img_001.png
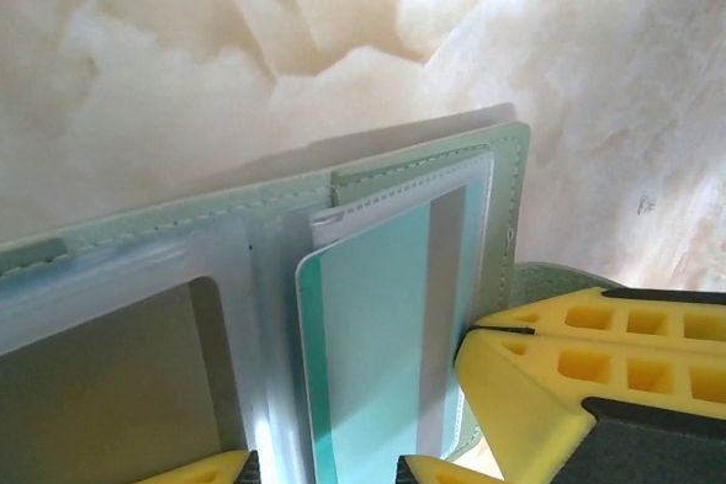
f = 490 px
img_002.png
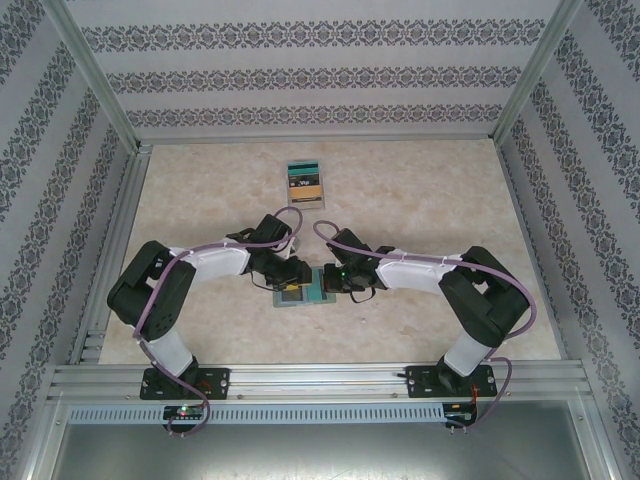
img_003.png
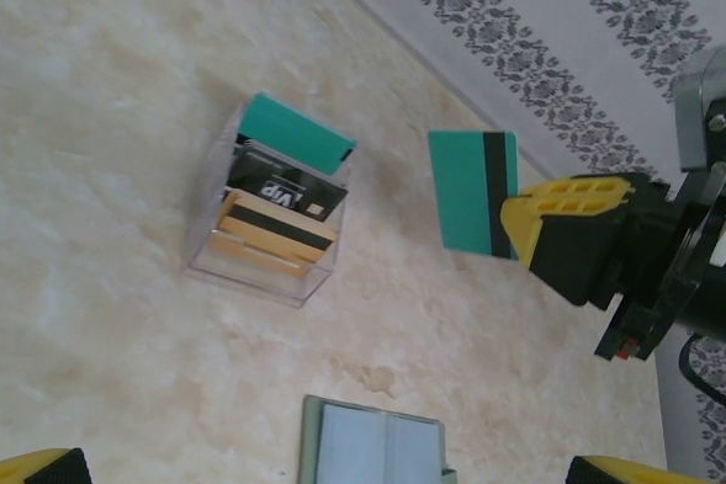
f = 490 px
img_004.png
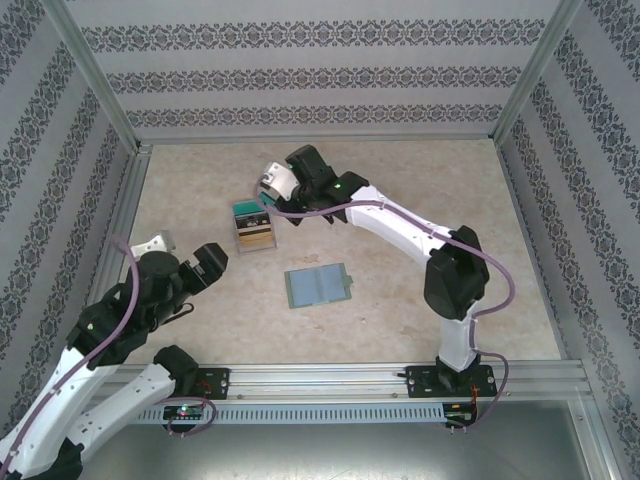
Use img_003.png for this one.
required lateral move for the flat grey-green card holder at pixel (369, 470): right
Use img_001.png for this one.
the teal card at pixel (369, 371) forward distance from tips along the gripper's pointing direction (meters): 0.022
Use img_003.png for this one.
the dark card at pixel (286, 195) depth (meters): 0.373
